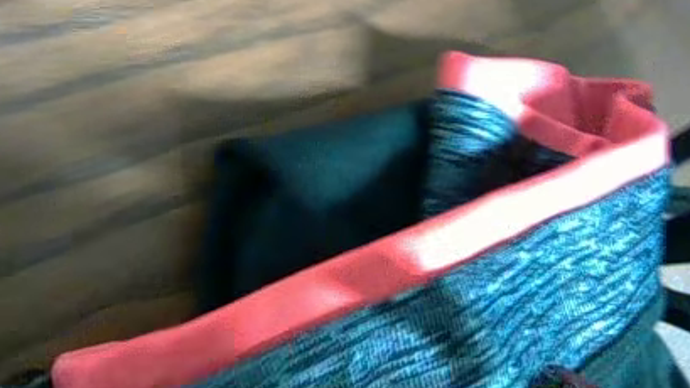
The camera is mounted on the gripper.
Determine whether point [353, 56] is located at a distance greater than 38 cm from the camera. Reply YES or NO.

NO.

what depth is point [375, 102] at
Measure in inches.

It's 6.2 in away.

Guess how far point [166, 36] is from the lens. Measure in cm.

Estimated at 12.0 cm.

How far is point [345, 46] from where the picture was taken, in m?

The depth is 0.154 m.

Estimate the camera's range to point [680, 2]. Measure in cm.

Depth: 32.3 cm.

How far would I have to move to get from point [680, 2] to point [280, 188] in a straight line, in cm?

Just about 29.9 cm.

